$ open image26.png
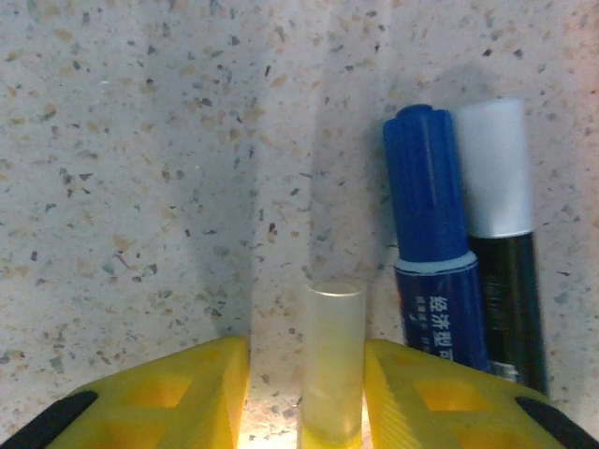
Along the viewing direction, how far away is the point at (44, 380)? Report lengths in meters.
0.089 metres
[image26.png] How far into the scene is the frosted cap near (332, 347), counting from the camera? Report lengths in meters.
0.089 metres
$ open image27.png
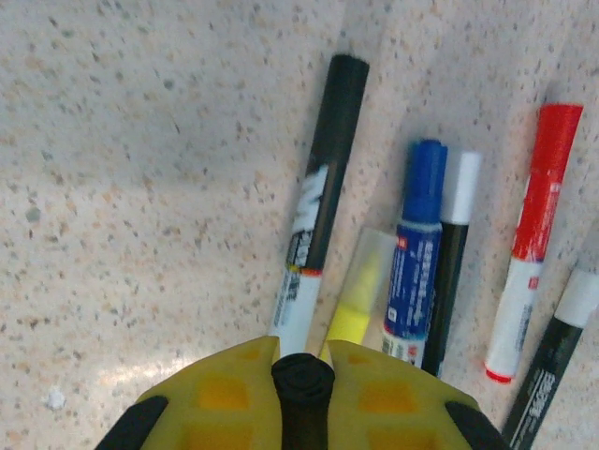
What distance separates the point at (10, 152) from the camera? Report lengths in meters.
0.115 metres
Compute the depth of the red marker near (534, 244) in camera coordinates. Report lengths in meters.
0.177 metres
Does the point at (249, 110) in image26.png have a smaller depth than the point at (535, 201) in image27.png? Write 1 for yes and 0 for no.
1
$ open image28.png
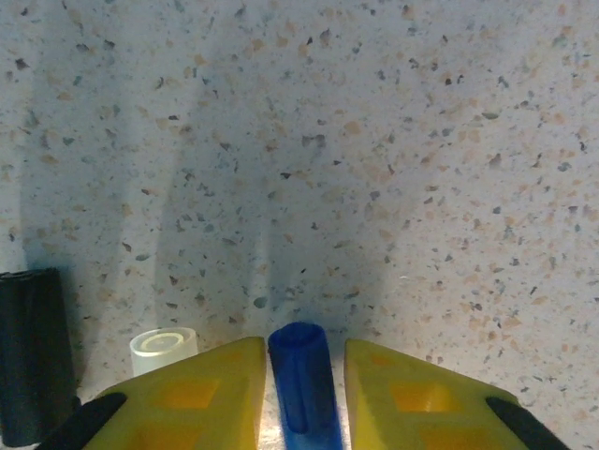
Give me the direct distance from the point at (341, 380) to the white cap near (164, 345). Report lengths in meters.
0.048 metres
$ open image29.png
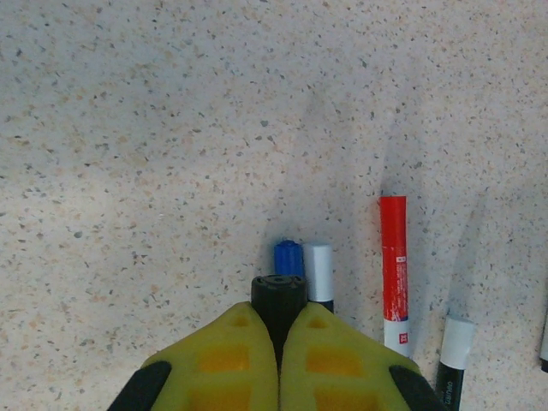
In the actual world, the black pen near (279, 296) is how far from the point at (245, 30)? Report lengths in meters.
0.156 metres
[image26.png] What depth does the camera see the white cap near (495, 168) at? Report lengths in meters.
0.081 metres
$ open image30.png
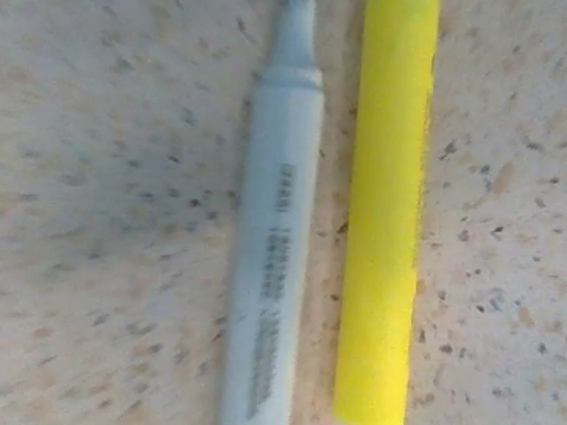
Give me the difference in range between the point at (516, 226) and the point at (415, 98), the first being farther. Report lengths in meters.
0.024 metres
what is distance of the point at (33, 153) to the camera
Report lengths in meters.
0.126 metres
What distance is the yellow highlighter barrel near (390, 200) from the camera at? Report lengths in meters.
0.124 metres
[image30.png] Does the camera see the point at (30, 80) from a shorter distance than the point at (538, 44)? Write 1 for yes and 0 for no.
1
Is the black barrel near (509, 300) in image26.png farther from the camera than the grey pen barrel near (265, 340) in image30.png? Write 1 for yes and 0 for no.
0
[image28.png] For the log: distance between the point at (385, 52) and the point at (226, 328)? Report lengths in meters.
0.080 metres
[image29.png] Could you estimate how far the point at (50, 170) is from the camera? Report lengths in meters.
0.153 metres
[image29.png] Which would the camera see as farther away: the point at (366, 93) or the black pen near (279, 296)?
the point at (366, 93)
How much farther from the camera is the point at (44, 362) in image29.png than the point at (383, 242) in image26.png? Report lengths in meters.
0.058 metres
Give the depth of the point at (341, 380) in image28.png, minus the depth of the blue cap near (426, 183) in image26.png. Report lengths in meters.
0.021 metres
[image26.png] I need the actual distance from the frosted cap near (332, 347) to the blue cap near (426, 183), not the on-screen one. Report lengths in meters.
0.044 metres
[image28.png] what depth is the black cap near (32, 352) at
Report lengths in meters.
0.082 metres
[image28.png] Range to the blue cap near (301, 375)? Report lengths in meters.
0.089 metres
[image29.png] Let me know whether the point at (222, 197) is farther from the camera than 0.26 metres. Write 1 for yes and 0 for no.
0
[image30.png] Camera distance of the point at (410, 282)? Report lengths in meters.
0.127 metres
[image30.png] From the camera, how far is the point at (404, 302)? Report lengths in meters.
0.127 metres
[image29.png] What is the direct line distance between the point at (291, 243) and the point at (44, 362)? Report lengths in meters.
0.130 metres
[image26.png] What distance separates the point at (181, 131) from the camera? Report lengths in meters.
0.086 metres
